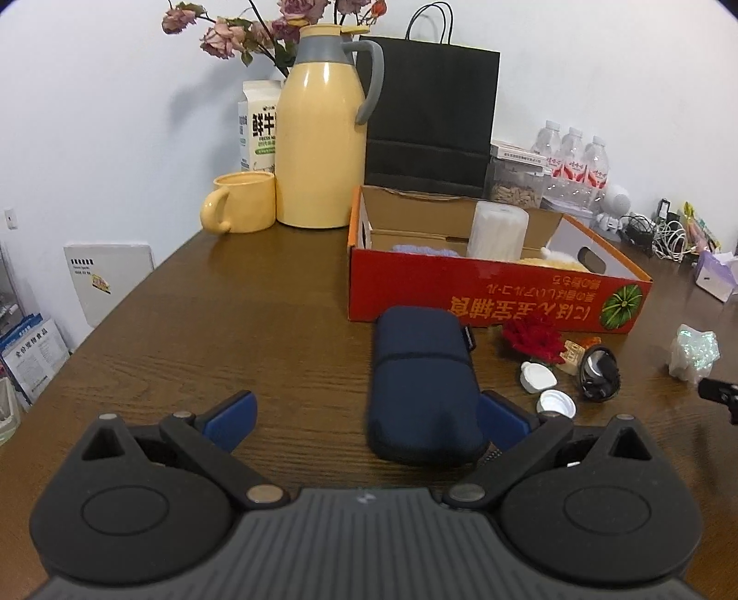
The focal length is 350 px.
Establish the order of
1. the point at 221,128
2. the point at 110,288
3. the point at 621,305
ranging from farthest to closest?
the point at 110,288 → the point at 221,128 → the point at 621,305

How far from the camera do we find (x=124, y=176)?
701mm

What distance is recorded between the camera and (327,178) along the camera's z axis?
0.46 m

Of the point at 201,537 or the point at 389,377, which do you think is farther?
the point at 389,377

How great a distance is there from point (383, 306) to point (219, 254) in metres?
0.25

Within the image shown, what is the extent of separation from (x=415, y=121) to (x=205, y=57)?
503 millimetres

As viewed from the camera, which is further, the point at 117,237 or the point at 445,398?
the point at 117,237

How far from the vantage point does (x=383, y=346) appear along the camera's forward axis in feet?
0.79

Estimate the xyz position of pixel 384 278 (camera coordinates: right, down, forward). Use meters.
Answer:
(0.014, -0.025, 0.278)

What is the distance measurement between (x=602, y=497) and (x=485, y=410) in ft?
0.26

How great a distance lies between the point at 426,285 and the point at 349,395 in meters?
0.11

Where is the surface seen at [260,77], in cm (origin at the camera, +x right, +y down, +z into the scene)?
(-22.5, -48.9, 58.6)

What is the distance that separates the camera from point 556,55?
50.5cm

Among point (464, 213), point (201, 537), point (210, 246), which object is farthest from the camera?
point (464, 213)

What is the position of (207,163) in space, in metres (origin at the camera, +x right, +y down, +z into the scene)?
(-0.370, -0.338, 0.690)

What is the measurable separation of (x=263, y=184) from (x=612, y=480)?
0.50m

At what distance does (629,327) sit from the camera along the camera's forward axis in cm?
30.9

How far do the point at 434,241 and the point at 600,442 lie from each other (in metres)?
0.44

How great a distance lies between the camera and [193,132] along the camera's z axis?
2.132ft

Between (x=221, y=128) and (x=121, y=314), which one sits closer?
(x=121, y=314)

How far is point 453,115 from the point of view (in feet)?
1.71

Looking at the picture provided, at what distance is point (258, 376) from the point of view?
0.791ft

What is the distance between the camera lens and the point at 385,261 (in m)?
0.27
